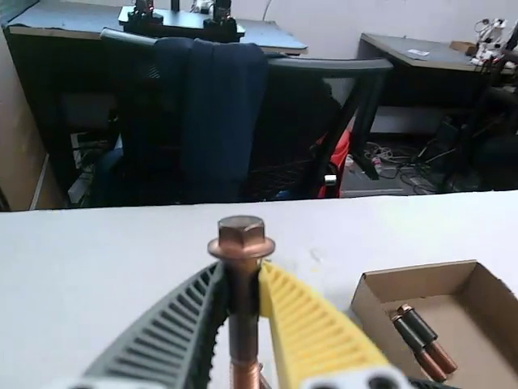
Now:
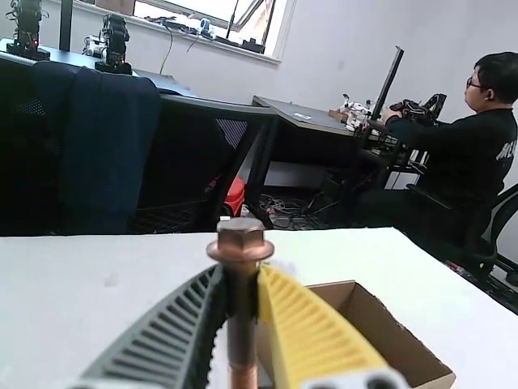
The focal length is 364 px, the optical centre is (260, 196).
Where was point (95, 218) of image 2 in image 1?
[212, 182]
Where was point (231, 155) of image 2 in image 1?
[338, 112]
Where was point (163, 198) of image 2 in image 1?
[270, 159]
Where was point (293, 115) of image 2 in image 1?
[407, 52]
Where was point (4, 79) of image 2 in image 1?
[130, 58]
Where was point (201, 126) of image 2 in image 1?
[308, 87]
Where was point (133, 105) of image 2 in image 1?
[242, 75]
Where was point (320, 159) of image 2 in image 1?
[437, 100]
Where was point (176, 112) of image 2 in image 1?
[283, 76]
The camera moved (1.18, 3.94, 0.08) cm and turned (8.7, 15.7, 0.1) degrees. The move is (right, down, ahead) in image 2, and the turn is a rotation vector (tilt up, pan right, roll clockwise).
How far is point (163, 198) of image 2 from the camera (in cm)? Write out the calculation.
Same point in image 1: (270, 159)
Lens distortion: small
Corrected for the turn = (270, 159) rotated by (-8.7, -15.7, -0.1) degrees = (168, 215)
Disparity in y = 215 - 198 = 17 px
Pixels from centre = 215 - 196 = 19 px
Depth = (focal length * move down - pixels from centre * move ahead) / disparity = (364 * 3.94 - 19 * 0.08) / 17 = (1434.16 - 1.52) / 17 = 1432.64 / 17 = 84.3 cm
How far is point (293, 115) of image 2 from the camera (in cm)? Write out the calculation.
Same point in image 1: (407, 52)
Lens distortion: small
Corrected for the turn = (407, 52) rotated by (-8.7, -15.7, -0.1) degrees = (296, 120)
Disparity in y = 120 - 115 = 5 px, too small to triangulate
Estimated depth ~ 255.1 cm
